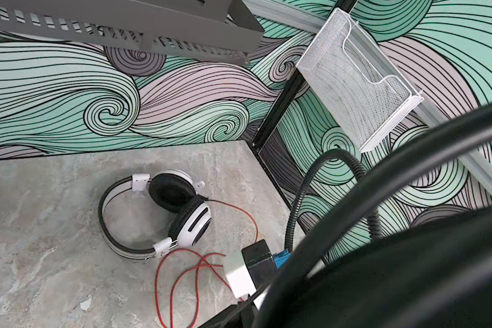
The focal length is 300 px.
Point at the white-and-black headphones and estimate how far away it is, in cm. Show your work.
Location: (172, 187)
Opposite edges: (100, 227), (206, 201)
Apparent span = √((206 - 100)² + (227 - 201)²) = 109 px
True span ≈ 21.0 cm
Distance from the camera = focal length · true span / apparent span = 300 · 21.0 / 109 = 57.8 cm
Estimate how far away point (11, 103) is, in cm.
54.1
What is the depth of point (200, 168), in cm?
81.8
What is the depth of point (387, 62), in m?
0.629
